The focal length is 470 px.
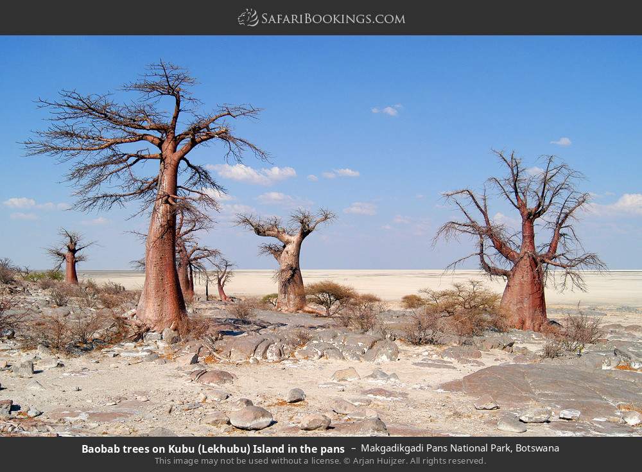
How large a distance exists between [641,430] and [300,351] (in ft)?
17.9

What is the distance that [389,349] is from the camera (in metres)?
8.76

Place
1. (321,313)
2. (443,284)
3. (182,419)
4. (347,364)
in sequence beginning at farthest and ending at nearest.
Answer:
(443,284)
(321,313)
(347,364)
(182,419)

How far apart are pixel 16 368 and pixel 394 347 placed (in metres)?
6.11

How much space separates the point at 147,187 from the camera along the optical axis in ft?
33.2

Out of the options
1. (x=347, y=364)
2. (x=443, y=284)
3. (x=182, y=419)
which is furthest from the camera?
(x=443, y=284)

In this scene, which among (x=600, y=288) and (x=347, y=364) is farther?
(x=600, y=288)

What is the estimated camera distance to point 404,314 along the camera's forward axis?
1587cm

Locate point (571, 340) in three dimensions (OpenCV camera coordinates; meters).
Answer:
(5.48, 2.28, 10.38)

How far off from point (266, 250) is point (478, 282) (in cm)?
865

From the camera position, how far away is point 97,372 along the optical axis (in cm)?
717

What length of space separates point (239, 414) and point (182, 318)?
5.27 metres

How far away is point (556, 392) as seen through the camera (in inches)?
239

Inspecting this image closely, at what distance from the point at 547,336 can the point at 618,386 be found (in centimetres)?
492

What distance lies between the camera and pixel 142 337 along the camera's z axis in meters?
9.26

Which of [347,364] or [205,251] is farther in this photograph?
[205,251]

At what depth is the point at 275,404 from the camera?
19.1 ft

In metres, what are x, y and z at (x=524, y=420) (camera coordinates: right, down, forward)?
(2.19, 1.99, 5.11)

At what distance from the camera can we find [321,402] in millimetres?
5883

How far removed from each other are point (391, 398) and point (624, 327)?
39.3ft

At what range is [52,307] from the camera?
13430mm

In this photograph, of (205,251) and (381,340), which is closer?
(381,340)

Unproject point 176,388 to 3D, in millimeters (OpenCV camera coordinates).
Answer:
(-1945, 2062, 6391)
